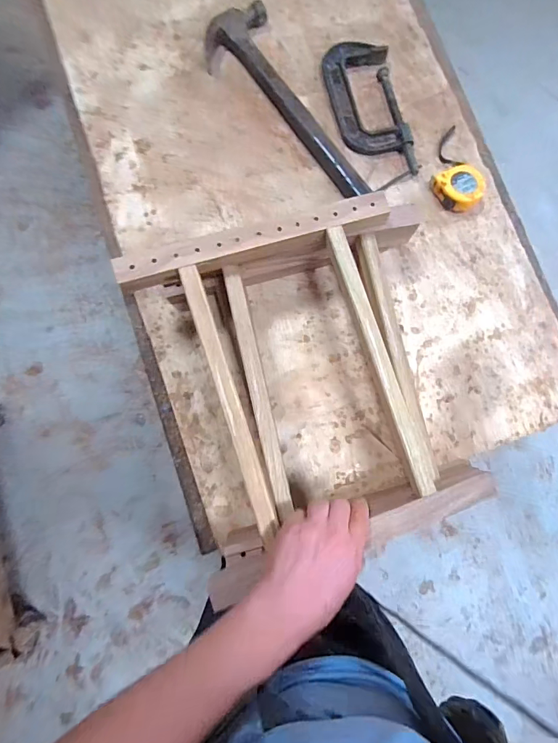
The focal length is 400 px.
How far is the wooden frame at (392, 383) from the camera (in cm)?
49.4
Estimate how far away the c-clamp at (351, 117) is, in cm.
63.4
